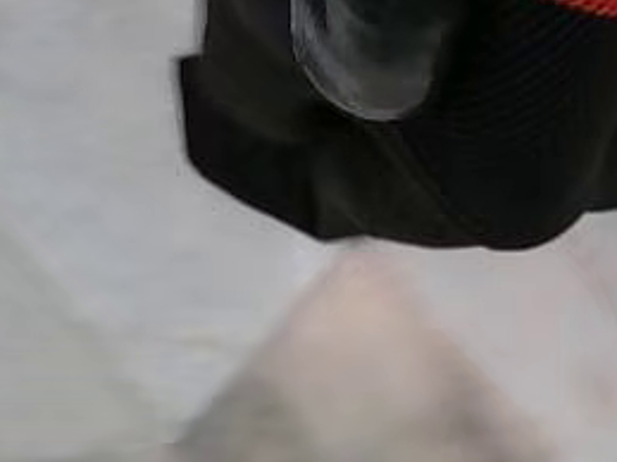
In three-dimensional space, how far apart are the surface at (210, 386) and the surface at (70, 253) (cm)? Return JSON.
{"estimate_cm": 14.6}
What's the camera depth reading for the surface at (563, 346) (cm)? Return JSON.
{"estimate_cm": 70.5}
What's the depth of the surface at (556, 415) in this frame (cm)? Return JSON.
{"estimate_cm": 72.6}
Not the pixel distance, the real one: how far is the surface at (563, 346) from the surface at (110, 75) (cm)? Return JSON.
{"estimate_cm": 38.3}
